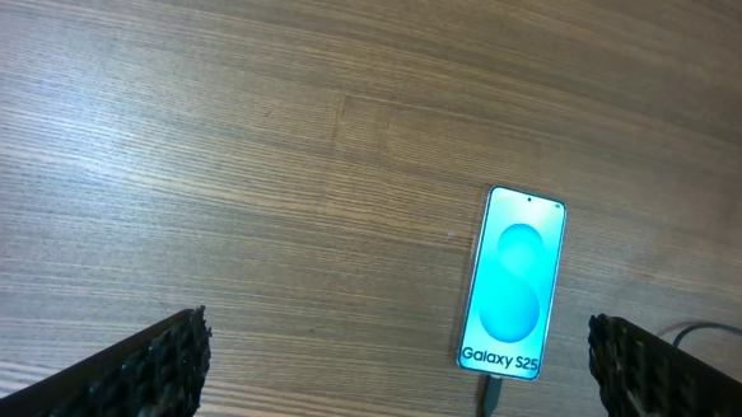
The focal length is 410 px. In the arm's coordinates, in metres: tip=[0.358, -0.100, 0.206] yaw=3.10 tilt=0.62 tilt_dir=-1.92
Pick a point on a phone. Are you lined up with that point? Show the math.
Phone: at (525, 218)
Spot straight below the gripper: (342, 271)
Offset right in the picture ≈ 0.146 m
Offset up in the picture ≈ 0.044 m
Picture right, in the arm's axes = (cos(yaw), sin(yaw)) = (cos(3.10), sin(3.10)) = (-0.999, 0.042)
Picture up, in the arm's axes = (-sin(yaw), cos(yaw)) = (-0.042, -0.999)
Move = offset right × picture right + offset up × picture up = 0.146 × (-0.999, 0.042) + 0.044 × (-0.042, -0.999) = (-0.148, -0.038) m
Target = tip + move = (0.358, -0.100) + (-0.148, -0.038) = (0.210, -0.138) m
Length of the move = √((-0.148)² + (-0.038)²) = 0.153 m
Lined up (within 0.02 m)? 0.153 ≥ 0.02, so no
